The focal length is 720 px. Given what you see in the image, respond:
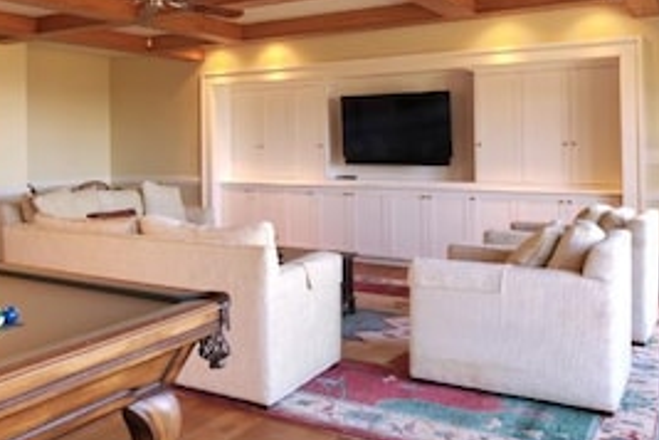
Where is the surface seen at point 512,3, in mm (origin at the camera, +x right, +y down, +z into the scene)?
(1453, -1815, 6284)

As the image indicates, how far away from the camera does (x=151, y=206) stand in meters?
7.70

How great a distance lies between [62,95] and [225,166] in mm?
2205

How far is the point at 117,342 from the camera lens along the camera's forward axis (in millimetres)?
2019

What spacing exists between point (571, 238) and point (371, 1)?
3.15 m

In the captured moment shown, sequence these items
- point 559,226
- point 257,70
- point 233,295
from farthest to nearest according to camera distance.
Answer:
point 257,70
point 559,226
point 233,295

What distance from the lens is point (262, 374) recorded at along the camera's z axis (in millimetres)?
3618

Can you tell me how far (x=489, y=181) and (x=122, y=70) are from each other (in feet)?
15.2

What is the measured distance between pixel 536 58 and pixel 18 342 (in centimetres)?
582

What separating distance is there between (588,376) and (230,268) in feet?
5.70

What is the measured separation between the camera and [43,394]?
1.77 meters

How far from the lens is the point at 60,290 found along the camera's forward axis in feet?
8.85

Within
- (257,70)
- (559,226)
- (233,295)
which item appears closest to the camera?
(233,295)

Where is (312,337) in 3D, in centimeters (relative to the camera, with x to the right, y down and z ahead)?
(-13, 61, 402)

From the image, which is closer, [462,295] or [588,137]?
[462,295]

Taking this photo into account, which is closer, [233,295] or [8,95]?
[233,295]

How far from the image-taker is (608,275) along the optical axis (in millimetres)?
3742

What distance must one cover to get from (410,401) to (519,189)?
3720mm

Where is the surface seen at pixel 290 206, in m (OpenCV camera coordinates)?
(-0.48, -0.17, 8.14)

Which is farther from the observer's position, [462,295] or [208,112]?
[208,112]

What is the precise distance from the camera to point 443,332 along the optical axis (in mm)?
4031

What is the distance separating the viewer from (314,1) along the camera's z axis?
6185 millimetres

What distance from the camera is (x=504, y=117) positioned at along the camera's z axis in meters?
7.20
